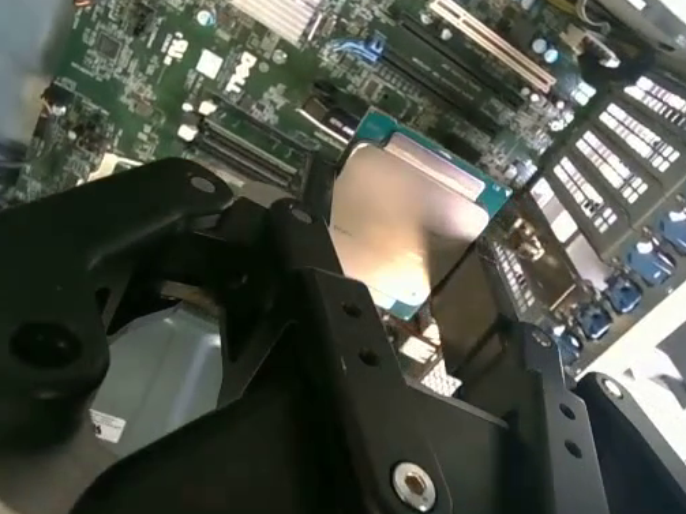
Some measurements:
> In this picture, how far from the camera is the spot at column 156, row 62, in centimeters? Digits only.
32.2
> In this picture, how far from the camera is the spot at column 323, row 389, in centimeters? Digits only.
7.4
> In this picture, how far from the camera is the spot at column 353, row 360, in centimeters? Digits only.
7.6
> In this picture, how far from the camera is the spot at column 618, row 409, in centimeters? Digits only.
10.2
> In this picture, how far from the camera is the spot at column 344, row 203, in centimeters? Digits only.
14.4
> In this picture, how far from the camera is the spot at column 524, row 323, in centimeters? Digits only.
11.9
